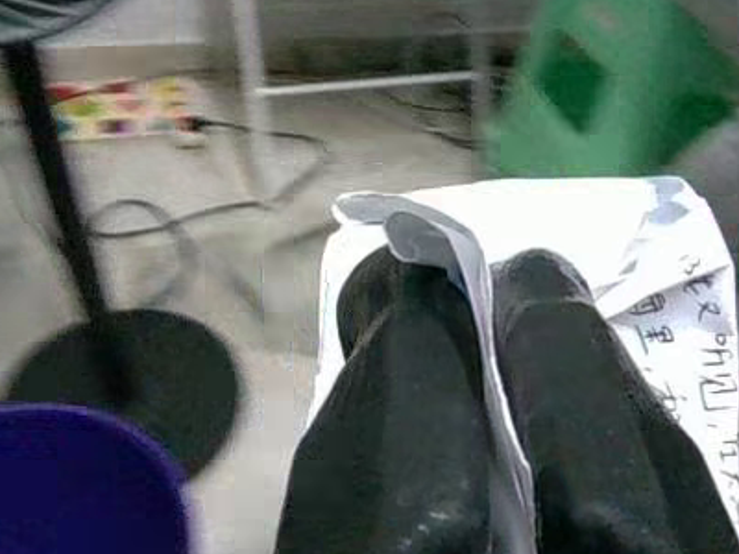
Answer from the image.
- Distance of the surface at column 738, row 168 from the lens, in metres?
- 0.693 metres
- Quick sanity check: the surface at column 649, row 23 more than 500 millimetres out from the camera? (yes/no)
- Yes
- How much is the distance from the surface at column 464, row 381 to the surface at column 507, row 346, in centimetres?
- 0.7 centimetres
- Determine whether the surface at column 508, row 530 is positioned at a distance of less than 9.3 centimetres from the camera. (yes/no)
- Yes
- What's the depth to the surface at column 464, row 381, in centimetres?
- 6.8 centimetres
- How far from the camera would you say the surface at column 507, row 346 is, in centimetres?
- 7.2 centimetres
